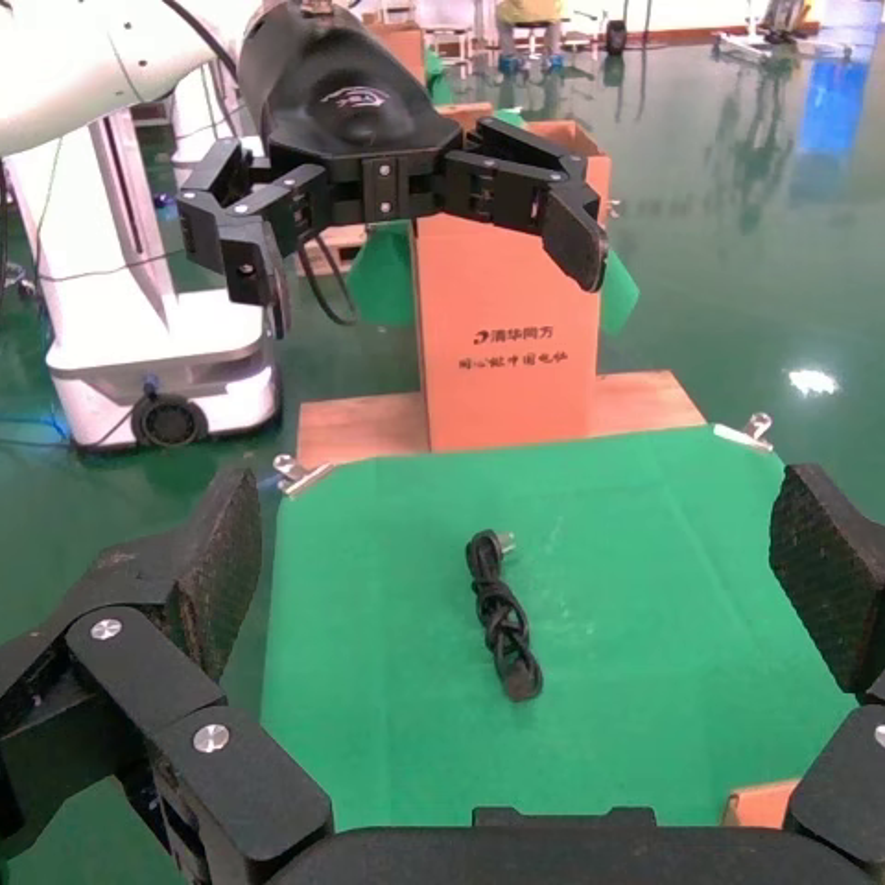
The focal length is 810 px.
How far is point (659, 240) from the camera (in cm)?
263.4
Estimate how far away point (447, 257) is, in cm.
159.8
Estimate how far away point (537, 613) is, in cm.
76.9
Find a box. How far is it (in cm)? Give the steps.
Pixel: (506, 314)
Edges: (419, 334), (598, 323)
Apparent span = √((598 - 419)² + (334 - 323)²) = 179 px
Actual span ≈ 38.3 cm
Distance from the camera = focal length × actual span / apparent span = 810 × 38.3 / 179 = 173.3 cm
